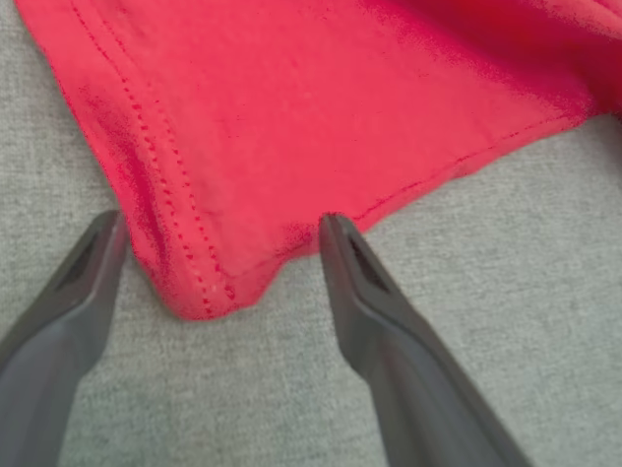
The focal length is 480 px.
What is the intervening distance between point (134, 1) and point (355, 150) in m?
0.07

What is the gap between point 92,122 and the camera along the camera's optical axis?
10.2 centimetres

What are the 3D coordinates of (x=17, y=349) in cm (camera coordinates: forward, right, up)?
(6.4, -4.2, -1.7)

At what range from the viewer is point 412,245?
0.14 m

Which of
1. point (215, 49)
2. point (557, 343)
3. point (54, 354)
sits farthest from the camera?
point (557, 343)

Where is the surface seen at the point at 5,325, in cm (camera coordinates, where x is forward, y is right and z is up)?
(8.6, -6.0, -1.9)

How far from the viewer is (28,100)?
0.324ft

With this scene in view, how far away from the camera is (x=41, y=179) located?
96mm

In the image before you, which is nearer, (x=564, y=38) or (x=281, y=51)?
(x=281, y=51)

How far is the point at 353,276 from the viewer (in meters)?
0.09

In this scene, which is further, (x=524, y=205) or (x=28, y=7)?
(x=524, y=205)

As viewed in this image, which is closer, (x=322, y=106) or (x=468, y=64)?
(x=322, y=106)

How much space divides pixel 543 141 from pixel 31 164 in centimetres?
17.1

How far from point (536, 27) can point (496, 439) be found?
0.14 m

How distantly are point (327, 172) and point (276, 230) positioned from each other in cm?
2.5

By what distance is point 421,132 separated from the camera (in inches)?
6.07

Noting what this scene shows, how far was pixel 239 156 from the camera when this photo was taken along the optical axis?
0.12m

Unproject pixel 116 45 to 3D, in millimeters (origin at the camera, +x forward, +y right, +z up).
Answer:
(107, -46, 45)

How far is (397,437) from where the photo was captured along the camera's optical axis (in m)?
0.07

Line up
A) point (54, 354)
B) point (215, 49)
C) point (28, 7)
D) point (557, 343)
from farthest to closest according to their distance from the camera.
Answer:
point (557, 343)
point (215, 49)
point (28, 7)
point (54, 354)

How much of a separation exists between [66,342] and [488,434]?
0.06 m

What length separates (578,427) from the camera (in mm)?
162

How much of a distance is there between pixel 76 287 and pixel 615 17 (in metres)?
0.18
